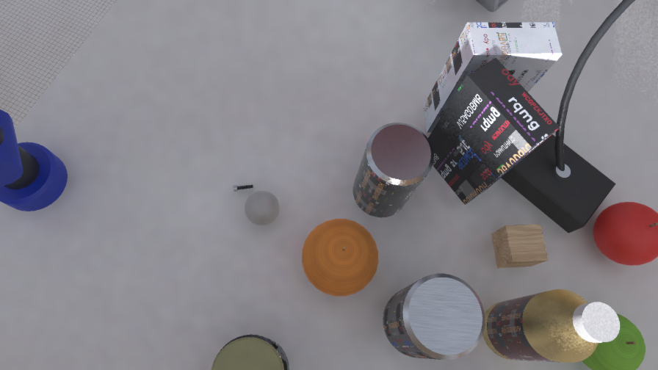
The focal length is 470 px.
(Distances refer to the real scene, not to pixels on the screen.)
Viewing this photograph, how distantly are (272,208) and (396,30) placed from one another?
31.3cm

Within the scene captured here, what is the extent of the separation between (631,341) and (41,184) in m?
0.624

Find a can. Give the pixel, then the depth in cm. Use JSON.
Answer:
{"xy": [435, 318], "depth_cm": 40.8}

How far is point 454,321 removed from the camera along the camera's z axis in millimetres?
409

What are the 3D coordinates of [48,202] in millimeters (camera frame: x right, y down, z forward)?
(-313, 20, 520)

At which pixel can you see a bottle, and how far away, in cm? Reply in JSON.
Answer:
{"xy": [548, 327], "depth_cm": 39.3}

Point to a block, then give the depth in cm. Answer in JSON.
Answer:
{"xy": [519, 246], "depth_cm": 50.8}

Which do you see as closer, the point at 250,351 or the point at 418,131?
the point at 250,351

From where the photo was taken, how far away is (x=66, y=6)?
4.972 ft

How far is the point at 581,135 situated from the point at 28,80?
1.507 meters

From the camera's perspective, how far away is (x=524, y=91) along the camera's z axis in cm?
42.2

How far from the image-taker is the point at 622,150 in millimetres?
602

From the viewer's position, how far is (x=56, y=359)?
47.7cm

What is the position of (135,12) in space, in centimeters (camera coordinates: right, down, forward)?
(-25.8, -23.0, 62.3)

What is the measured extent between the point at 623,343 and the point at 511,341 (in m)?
0.116

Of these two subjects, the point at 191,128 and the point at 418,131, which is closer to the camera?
the point at 418,131

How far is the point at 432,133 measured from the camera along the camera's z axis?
1.750 feet

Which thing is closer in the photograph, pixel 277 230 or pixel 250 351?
pixel 250 351

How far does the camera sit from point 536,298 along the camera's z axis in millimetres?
419

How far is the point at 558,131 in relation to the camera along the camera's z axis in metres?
0.523
